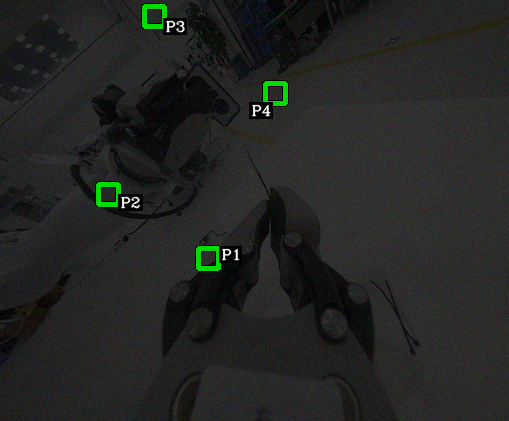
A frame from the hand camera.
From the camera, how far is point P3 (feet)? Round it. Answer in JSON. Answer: {"estimate_ft": 17}
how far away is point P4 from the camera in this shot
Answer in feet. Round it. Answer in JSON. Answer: {"estimate_ft": 10}
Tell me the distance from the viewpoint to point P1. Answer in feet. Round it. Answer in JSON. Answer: {"estimate_ft": 5}
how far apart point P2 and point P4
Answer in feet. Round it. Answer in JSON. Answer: {"estimate_ft": 11}
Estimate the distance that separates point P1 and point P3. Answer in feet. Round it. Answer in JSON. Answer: {"estimate_ft": 25}
